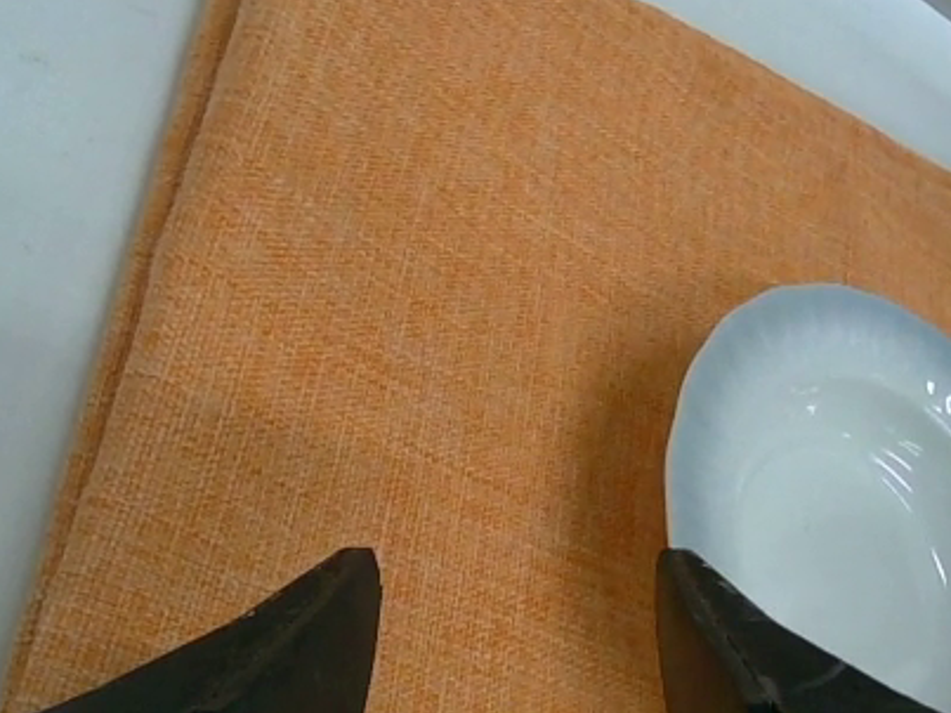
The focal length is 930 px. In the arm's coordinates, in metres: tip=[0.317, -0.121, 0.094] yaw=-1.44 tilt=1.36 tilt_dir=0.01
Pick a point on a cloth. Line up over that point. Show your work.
Cloth: pixel (468, 197)
Where the gripper would land: (367, 670)
Gap right in the image ≈ 0.014 m
Gap up in the image ≈ 0.139 m
Image right, in the arm's axes = (cos(yaw), sin(yaw)) = (cos(-1.44), sin(-1.44)) = (0.130, -0.991)
Image up, in the arm's axes = (-sin(yaw), cos(yaw)) = (0.991, 0.130)
Move = gap right × image right + gap up × image up = 0.014 × (0.130, -0.991) + 0.139 × (0.991, 0.130) = (0.140, 0.004) m
New position = tip + move = (0.317, -0.121) + (0.140, 0.004) = (0.457, -0.117) m
Distance to move = √(0.140² + 0.004²) = 0.140 m
Lined up before the move (within 0.02 m)? 0.140 ≥ 0.02, so no
